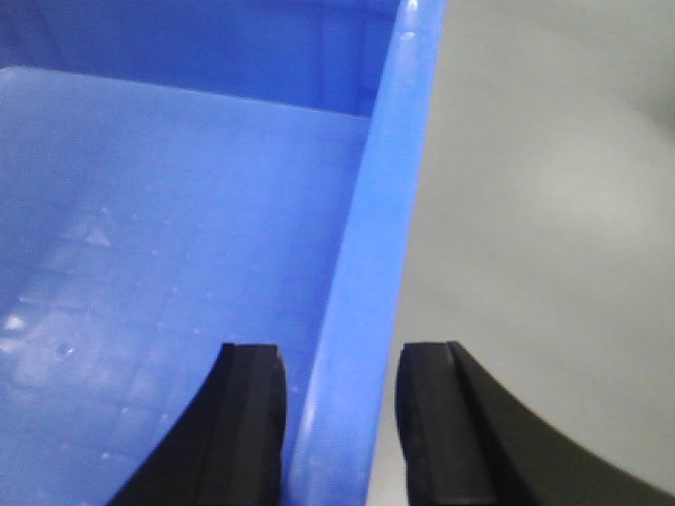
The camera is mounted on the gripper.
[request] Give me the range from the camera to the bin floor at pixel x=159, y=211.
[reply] 12.3 in
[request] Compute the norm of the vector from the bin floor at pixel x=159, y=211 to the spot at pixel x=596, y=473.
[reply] 11.2 in
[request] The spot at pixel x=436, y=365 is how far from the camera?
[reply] 4.0 in
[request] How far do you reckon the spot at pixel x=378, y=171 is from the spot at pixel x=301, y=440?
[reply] 2.8 in
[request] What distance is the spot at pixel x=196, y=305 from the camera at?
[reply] 11.3 in
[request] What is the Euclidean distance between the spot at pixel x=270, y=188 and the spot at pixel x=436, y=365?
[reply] 9.9 in
